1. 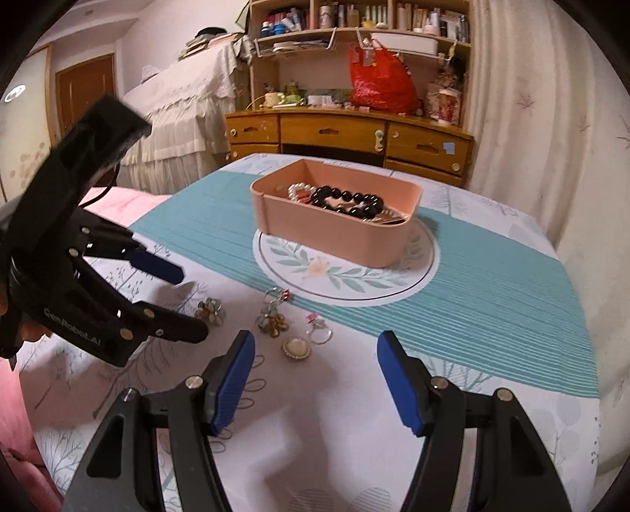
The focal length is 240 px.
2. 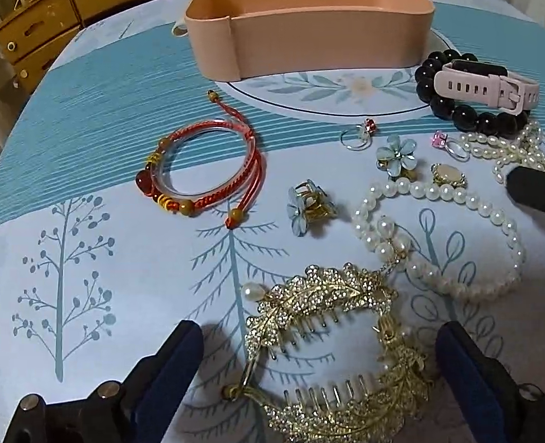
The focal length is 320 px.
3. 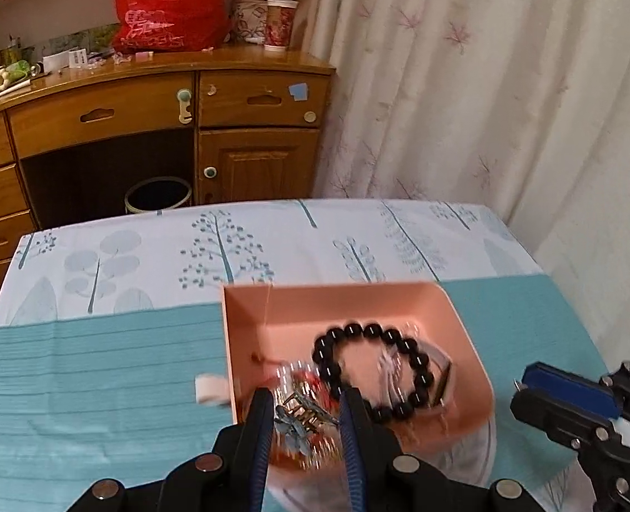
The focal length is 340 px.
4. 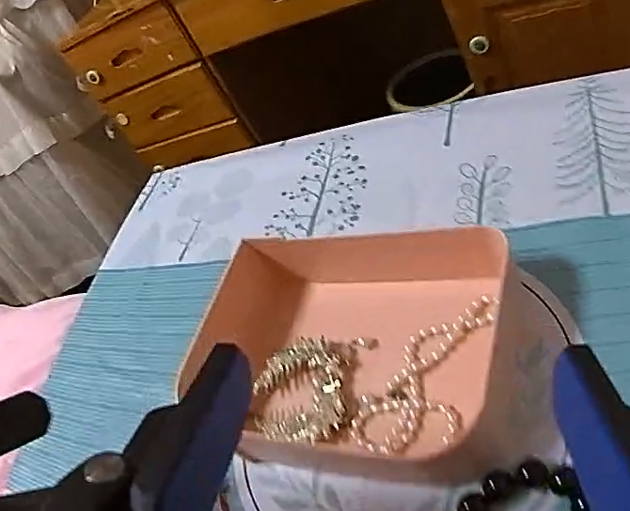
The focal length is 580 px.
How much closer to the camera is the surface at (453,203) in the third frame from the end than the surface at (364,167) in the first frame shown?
0.301 meters.

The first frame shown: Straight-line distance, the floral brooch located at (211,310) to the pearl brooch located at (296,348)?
0.073 meters.

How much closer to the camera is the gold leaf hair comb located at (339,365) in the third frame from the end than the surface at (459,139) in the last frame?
0.301 meters.

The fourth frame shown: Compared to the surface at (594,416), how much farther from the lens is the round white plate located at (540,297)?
0.206 meters.

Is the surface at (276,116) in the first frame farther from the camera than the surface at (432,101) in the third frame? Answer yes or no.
Yes.

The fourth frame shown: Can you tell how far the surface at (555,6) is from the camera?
0.829 meters.

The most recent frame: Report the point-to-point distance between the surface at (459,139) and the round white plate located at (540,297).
0.158 meters.

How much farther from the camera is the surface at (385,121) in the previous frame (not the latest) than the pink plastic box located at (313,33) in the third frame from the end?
0.504 meters.

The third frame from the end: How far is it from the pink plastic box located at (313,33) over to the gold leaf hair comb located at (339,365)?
0.183 meters.

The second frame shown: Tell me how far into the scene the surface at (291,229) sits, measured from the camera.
0.138 meters.

